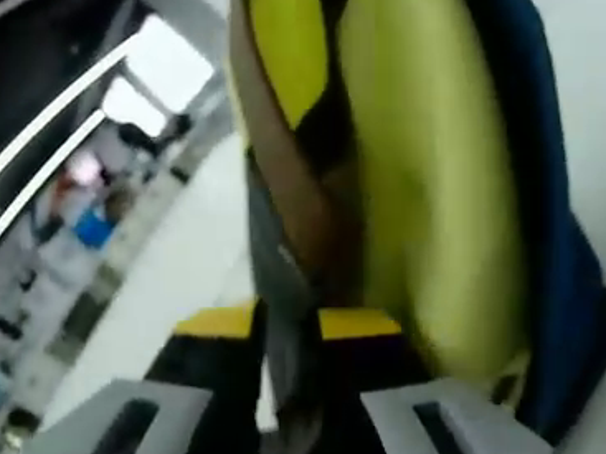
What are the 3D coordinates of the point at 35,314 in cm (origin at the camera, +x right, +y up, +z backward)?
(-161.4, -65.1, -167.8)

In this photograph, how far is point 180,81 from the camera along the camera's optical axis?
574.6 centimetres

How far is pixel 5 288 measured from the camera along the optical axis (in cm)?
512.2

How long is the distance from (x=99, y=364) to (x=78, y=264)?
5.706 feet

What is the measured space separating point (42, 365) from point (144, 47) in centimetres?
569.4

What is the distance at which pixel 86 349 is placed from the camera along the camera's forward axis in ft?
2.571

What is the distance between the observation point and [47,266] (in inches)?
73.21

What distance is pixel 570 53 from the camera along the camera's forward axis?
226 millimetres

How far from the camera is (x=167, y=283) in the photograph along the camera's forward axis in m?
0.654

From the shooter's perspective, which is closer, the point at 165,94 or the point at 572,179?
the point at 572,179

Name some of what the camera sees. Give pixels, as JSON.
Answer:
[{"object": "garment", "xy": [400, 113]}]

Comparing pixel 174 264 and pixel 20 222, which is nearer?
pixel 174 264

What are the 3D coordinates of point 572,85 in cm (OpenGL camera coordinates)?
(23.1, 10.2, -21.4)

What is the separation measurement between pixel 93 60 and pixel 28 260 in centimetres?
426.4

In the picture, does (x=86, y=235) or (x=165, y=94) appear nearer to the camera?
(x=86, y=235)

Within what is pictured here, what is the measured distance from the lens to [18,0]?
5.486ft

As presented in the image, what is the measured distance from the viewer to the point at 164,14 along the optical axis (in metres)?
3.813

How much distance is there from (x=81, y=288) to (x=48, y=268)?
26.9 cm
